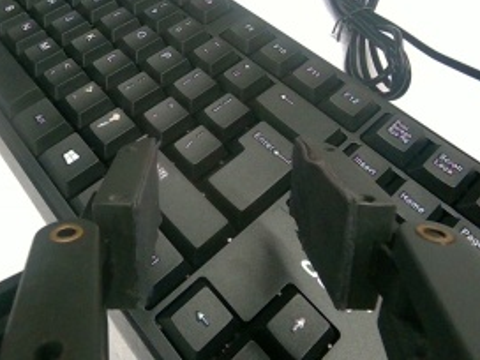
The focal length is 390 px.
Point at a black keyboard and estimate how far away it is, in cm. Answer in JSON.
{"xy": [105, 55], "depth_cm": 16.9}
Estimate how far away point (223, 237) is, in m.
0.12
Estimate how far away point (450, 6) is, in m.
0.23
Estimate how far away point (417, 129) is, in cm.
14.3
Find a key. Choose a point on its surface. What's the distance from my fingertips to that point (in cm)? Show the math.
Where the fingertips would meet: at (222, 170), depth ≈ 11.2 cm
Key: at (247, 184), depth ≈ 13.1 cm
Forward = object depth - fingertip depth = 13.1 - 11.2 = 1.9 cm
Right of the fingertips ≈ 1.0 cm
Down from the fingertips ≈ 0.6 cm
Straight-line distance = sqrt(forward^2 + right^2 + down^2) = sqrt(1.9^2 + 1.0^2 + 0.6^2) = 2.2 cm
